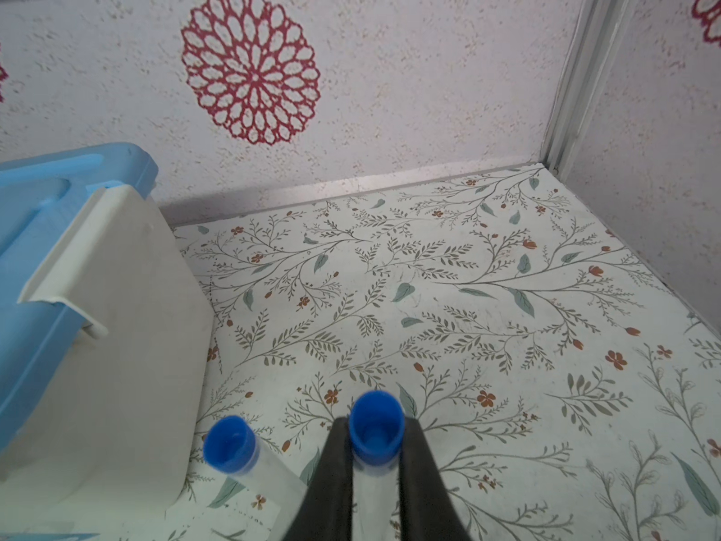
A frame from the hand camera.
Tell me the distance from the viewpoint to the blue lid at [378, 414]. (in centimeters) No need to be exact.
8 cm
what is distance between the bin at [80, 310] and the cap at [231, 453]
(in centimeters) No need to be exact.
10 cm
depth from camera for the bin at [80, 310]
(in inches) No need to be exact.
6 in
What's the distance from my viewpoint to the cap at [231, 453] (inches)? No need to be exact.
4 in
